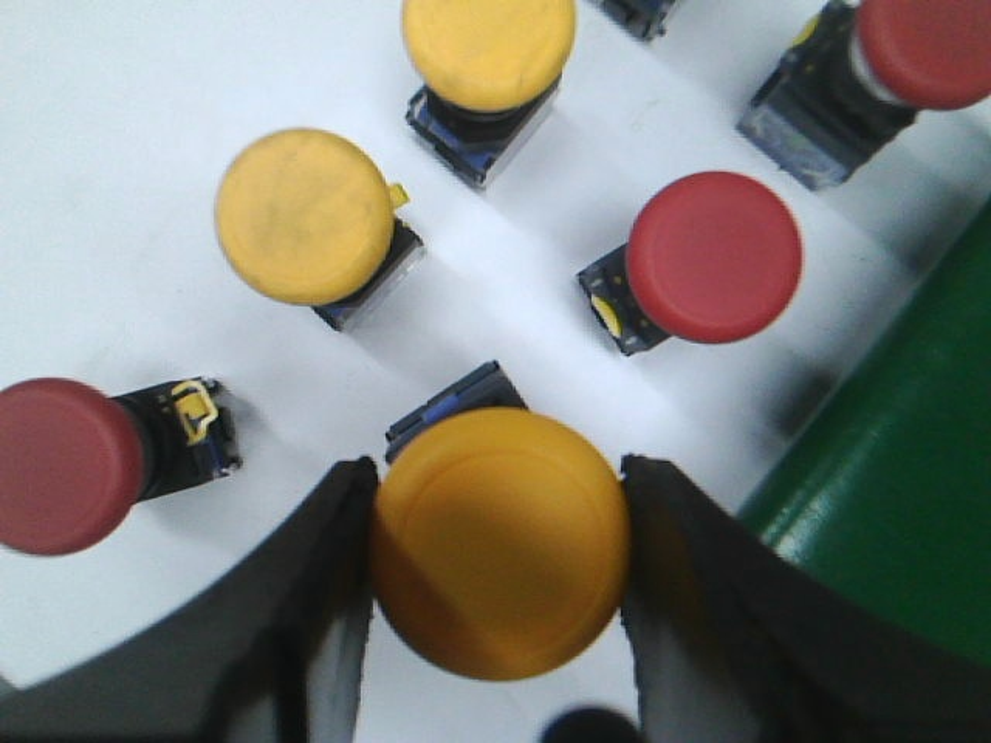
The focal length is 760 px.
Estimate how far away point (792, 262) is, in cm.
16.7
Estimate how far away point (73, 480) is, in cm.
16.1
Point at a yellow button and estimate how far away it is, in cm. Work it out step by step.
Location: (486, 54)
Edges: (411, 55), (567, 55)
Size in the image = 567 − 411 = 156 px
Real size ≈ 3.4 cm
Distance = focal length × real size / size in the image = 760 × 3.4 / 156 = 16.6 cm
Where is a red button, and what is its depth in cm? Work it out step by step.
Location: (714, 251)
Edges: (627, 256), (801, 256)
Size in the image = 801 − 627 = 174 px
Real size ≈ 3.8 cm
Distance = focal length × real size / size in the image = 760 × 3.8 / 174 = 16.6 cm
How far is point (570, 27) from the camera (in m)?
0.170
